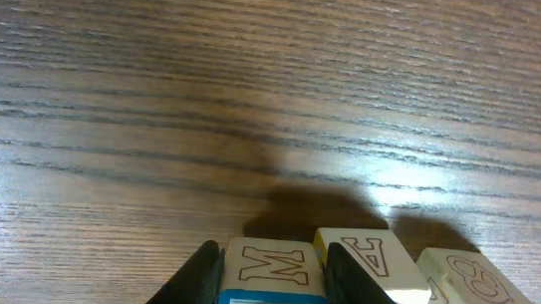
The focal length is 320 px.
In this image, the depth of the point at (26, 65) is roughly 8.8 centimeters.
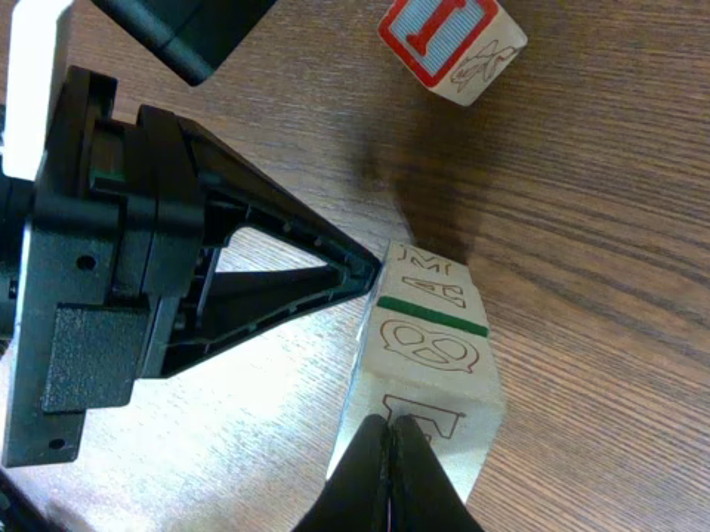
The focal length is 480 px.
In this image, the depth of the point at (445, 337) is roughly 11.5 centimeters.
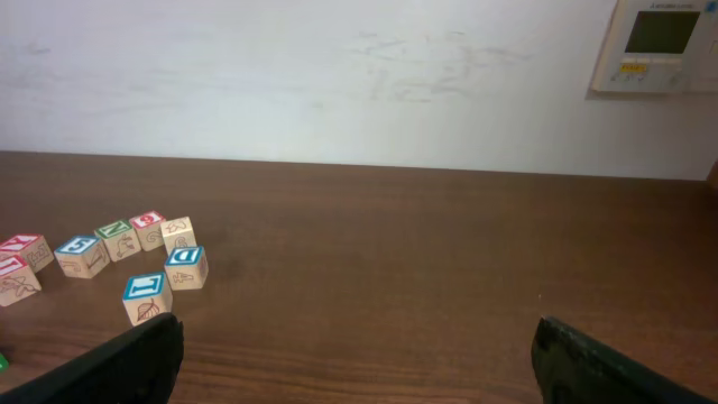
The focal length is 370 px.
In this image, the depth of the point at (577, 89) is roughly 56.4 centimeters.
